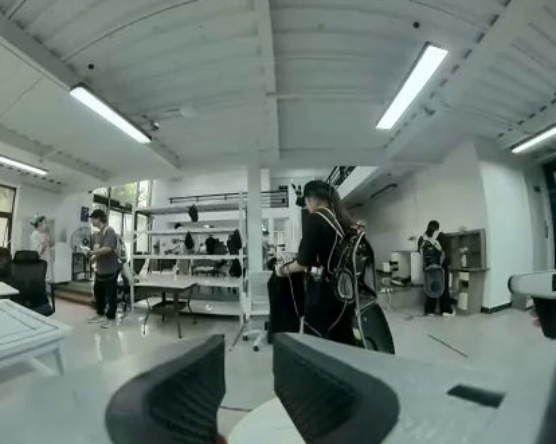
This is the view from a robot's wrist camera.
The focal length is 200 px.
Q1. which is nearer, the spot at pixel [175, 322] or the spot at pixel [265, 59]
A1. the spot at pixel [265, 59]

Q2. When you look at this photo, can you tell me which of the two, the spot at pixel [333, 81] or the spot at pixel [382, 150], is positioned farther away from the camera that took it?
A2. the spot at pixel [382, 150]

Q3. what depth is the spot at pixel [356, 169] at
A3. 4.74 metres

Q4. I need to know which is nearer the camera, the spot at pixel [191, 99] or the spot at pixel [253, 142].
A4. the spot at pixel [191, 99]

